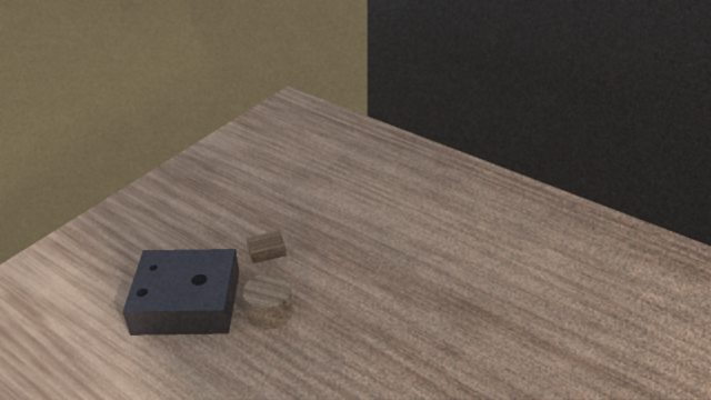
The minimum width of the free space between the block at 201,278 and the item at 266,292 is 12mm.
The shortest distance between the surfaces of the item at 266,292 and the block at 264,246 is 42mm.
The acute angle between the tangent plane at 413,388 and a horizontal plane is 0°.
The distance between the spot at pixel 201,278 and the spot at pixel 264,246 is 70mm.
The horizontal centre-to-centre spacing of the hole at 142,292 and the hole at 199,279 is 45mm.
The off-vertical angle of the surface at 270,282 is 90°.
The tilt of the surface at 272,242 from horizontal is 1°.
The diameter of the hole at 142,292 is 9mm.
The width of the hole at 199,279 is 13mm.
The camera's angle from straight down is 51°.
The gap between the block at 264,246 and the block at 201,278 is 15mm.
